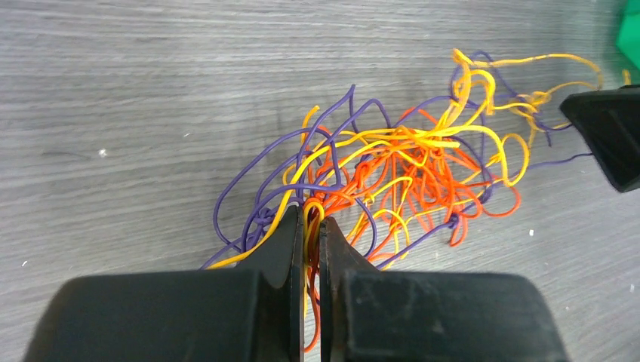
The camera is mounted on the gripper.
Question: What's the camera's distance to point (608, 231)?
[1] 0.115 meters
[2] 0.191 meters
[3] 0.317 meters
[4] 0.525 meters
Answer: [3] 0.317 meters

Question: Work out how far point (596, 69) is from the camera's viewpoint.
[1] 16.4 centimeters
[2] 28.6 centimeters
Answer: [2] 28.6 centimeters

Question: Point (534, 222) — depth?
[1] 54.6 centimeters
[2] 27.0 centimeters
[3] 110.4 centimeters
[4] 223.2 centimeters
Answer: [2] 27.0 centimeters

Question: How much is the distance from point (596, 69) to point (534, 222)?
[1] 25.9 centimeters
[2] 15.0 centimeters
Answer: [2] 15.0 centimeters

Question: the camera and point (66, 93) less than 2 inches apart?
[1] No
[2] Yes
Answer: [1] No

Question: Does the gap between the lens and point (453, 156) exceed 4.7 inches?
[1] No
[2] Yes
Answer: [2] Yes

